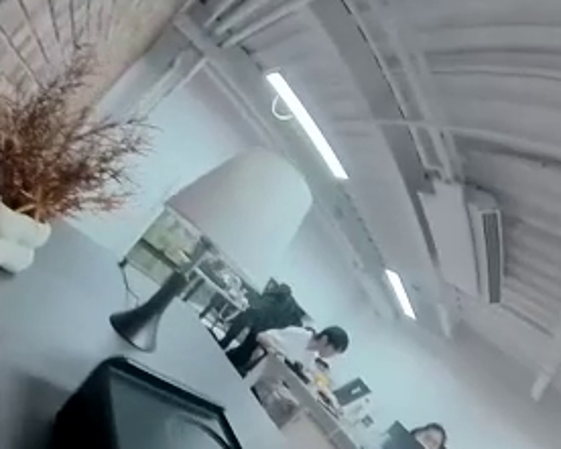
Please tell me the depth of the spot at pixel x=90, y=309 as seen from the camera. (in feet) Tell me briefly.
Along the camera's viewing axis, the spot at pixel x=90, y=309 is 1.3ft out.

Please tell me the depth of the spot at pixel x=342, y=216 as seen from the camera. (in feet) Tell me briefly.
Along the camera's viewing axis, the spot at pixel x=342, y=216 is 13.8ft out.

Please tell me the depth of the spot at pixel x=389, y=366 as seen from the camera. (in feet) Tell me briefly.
Along the camera's viewing axis, the spot at pixel x=389, y=366 is 14.2ft out.

